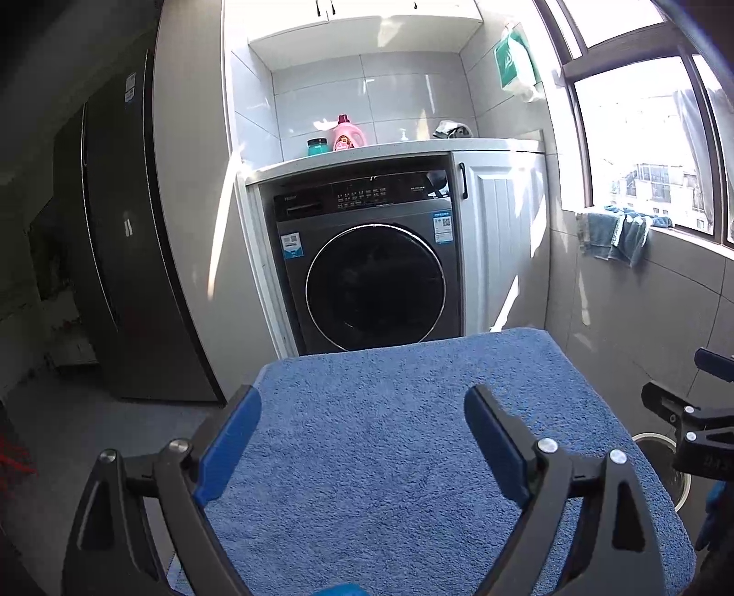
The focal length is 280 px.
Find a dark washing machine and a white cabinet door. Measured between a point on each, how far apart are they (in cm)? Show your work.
Dark washing machine: pixel (371, 274), depth ~ 92.3 cm
White cabinet door: pixel (499, 247), depth ~ 93.8 cm
Gap across the image ~ 49.1 cm
Depth gap = 93.8 - 92.3 = 1.5 cm
Total distance = sqrt(gap across the image**2 + depth gap**2) = sqrt(49.1**2 + 1.5**2) = 49.1 cm
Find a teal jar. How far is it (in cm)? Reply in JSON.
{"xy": [318, 146], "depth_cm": 124.8}
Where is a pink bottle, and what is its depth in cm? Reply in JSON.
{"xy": [346, 132], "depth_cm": 122.5}
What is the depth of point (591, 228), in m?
0.656
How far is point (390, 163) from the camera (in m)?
0.844
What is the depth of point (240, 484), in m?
0.291
